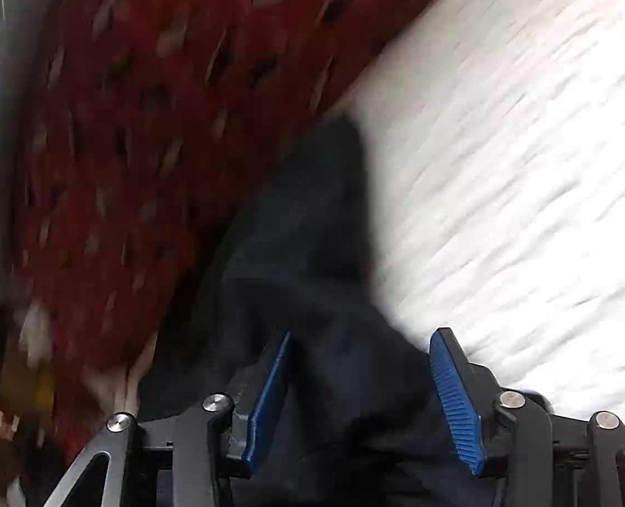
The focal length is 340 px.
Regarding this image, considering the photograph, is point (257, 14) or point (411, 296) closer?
point (411, 296)

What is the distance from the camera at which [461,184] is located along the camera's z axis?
122 millimetres

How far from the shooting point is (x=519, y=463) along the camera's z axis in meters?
0.047

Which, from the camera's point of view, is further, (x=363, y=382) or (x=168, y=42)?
(x=168, y=42)

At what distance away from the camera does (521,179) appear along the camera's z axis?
0.100 metres

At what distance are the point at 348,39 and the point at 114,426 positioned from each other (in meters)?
0.297

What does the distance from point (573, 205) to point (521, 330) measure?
0.043 meters

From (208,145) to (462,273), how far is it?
0.910 feet

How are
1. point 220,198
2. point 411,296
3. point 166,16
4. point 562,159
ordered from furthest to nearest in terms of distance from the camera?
1. point 220,198
2. point 166,16
3. point 411,296
4. point 562,159

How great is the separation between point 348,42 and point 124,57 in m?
0.197

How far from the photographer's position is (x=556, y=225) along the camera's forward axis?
0.283ft

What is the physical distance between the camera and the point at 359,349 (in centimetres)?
12.3

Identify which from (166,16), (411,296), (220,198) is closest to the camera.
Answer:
(411,296)

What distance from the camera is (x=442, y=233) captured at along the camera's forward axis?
12.4 cm

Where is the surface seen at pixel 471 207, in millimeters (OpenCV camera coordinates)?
(58, -17, 116)

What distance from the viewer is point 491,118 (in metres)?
0.115

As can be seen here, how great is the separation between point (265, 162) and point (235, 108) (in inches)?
2.80

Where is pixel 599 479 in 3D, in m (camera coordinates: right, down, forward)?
(0.052, 0.044, 0.036)

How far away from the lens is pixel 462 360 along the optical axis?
8.6cm

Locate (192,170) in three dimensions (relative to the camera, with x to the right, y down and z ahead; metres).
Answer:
(-0.126, -0.084, 0.332)

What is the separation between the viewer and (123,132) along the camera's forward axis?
0.282 m

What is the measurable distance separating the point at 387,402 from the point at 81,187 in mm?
379
